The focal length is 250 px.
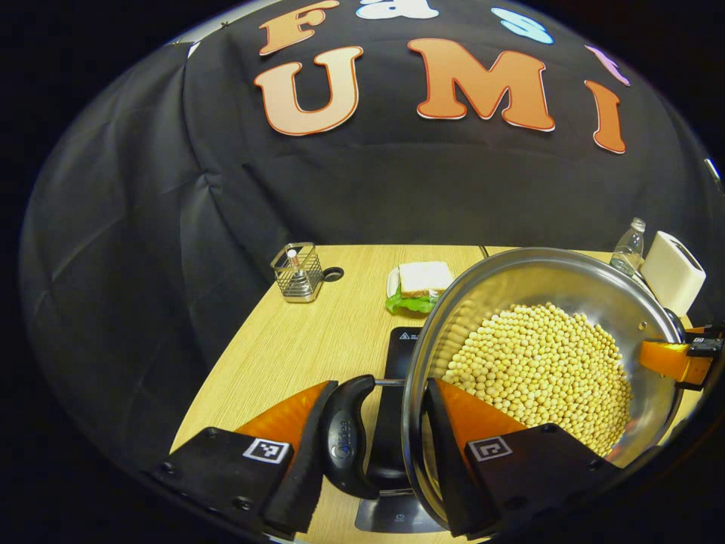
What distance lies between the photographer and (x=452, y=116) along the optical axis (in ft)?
1.170

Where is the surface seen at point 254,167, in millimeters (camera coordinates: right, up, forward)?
(-288, 311, 536)

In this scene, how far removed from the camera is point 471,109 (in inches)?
13.10

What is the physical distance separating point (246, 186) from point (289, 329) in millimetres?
483

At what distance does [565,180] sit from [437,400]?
1.880ft

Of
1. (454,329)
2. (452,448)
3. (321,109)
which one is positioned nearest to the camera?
(452,448)

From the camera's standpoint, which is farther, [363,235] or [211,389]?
[363,235]

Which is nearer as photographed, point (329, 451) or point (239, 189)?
point (329, 451)

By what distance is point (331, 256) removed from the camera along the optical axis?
525 mm

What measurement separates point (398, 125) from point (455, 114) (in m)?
0.121

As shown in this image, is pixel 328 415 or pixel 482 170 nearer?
pixel 328 415

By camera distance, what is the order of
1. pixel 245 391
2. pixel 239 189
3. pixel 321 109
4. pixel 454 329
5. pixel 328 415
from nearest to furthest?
pixel 328 415, pixel 454 329, pixel 245 391, pixel 321 109, pixel 239 189

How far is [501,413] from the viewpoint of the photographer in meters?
0.081

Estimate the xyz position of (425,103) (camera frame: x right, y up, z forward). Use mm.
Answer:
(117, 371, 349)

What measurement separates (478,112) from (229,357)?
2.199ft

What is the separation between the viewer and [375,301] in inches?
14.93

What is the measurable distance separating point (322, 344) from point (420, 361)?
23.4 centimetres

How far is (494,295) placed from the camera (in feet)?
0.583

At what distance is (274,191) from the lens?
1.891 feet

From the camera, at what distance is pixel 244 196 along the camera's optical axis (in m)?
0.609

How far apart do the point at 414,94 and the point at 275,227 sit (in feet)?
1.765

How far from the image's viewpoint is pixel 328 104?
0.386 m

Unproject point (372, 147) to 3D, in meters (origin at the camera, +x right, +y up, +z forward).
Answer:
(0.019, 0.299, 0.450)
